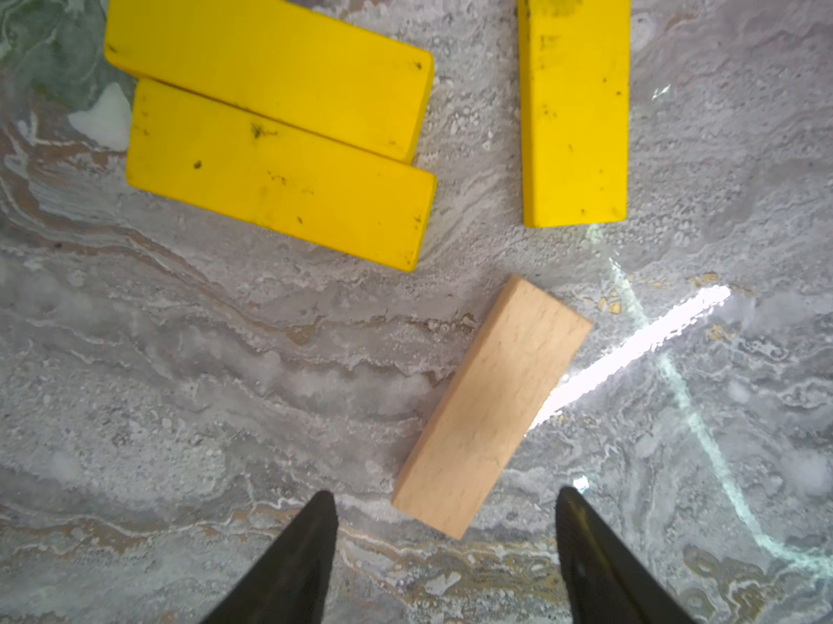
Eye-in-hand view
[INFO] gripper-frame in-plane fingertip move to the wood block: right by 15 millimetres / up by 4 millimetres
[INFO] forward distance from the jaw tips along the gripper's axis to the wood block: 32 millimetres
